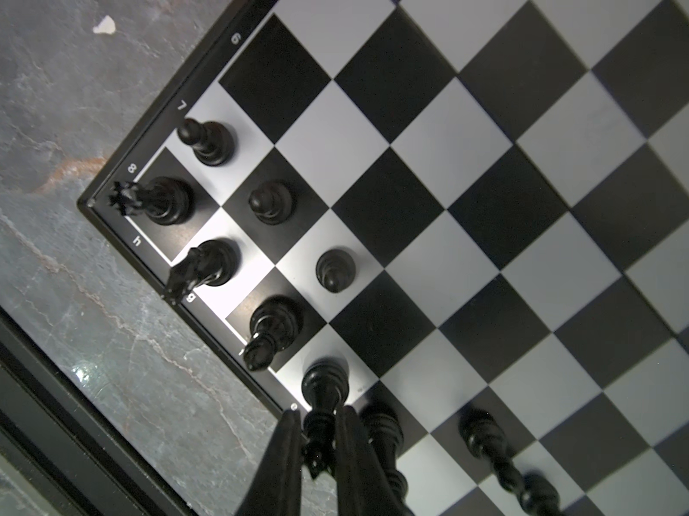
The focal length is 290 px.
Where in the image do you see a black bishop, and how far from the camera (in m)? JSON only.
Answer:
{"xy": [269, 330], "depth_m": 0.104}

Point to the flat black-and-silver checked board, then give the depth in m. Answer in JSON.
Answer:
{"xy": [470, 201], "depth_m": 0.116}

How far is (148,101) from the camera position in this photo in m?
0.122

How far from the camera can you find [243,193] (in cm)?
11.3

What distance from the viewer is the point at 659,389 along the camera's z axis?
12.9 centimetres

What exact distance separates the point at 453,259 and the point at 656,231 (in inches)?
2.85

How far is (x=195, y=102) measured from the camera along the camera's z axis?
0.108 meters

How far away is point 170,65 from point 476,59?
4.91 inches

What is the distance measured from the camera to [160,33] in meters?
0.118

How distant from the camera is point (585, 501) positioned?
5.34 inches

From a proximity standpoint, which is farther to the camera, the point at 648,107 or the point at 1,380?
the point at 1,380

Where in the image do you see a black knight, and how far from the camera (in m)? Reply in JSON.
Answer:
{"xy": [203, 265], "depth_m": 0.097}

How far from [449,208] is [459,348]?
53 millimetres

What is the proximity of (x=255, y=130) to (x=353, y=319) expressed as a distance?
0.081 meters

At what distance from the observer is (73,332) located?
136 millimetres

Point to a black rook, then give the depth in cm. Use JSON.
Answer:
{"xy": [153, 201], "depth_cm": 9.7}

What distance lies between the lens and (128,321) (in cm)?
13.6

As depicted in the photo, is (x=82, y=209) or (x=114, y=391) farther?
(x=114, y=391)

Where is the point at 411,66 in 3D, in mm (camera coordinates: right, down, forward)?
(24, -66, 108)

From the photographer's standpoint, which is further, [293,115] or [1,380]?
[1,380]

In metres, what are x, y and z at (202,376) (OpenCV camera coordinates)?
(-0.072, 0.056, 0.141)
